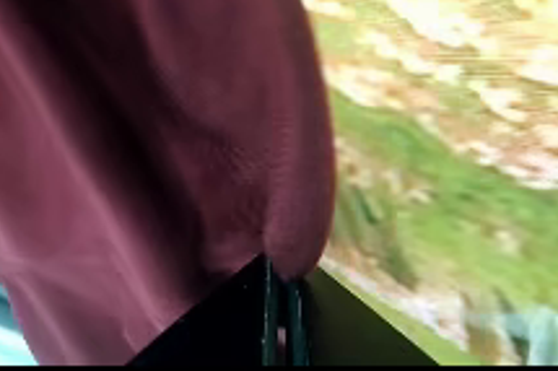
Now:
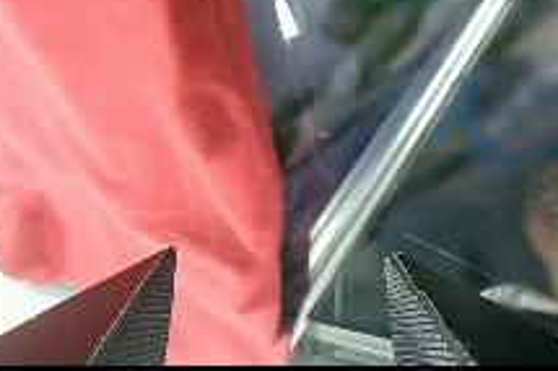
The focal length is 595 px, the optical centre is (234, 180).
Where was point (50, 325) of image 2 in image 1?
on the gripper
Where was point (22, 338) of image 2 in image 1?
on the gripper
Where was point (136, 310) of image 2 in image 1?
on the gripper
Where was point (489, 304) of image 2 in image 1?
on the gripper
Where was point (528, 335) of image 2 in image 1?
on the gripper
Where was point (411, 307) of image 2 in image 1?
on the gripper
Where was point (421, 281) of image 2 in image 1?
on the gripper
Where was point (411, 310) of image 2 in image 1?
on the gripper
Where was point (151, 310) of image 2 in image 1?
on the gripper
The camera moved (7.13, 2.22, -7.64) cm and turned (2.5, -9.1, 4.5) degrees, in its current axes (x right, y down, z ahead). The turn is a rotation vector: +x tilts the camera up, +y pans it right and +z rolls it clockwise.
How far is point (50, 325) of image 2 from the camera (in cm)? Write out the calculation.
Same point in image 1: it moves with the camera, so can't triangulate
Depth by eye ≈ 11.3 cm
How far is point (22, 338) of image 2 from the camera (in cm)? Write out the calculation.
Same point in image 1: it moves with the camera, so can't triangulate
Depth by eye ≈ 10.8 cm
